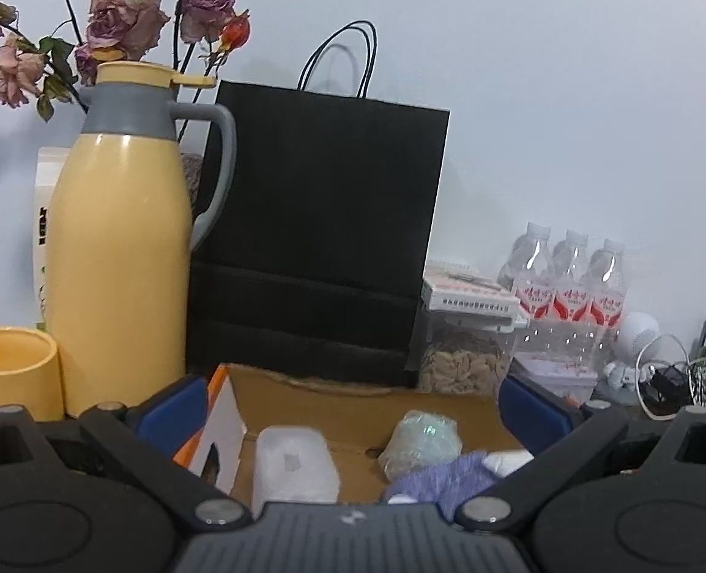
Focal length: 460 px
distance camera the yellow thermos jug at (123, 262)

334 mm

How far is the yellow mug at (0, 377) to the yellow thermos jug at (123, 262)?

138 mm

Depth reading at the surface at (579, 201)?

590 mm

Which of the surface at (197, 488) and the cardboard box at (358, 393) is at the front, depth-wise?

the surface at (197, 488)

In terms of distance to the camera, which is greater: the surface at (592, 413) or the white plastic case at (294, 463)?

the white plastic case at (294, 463)

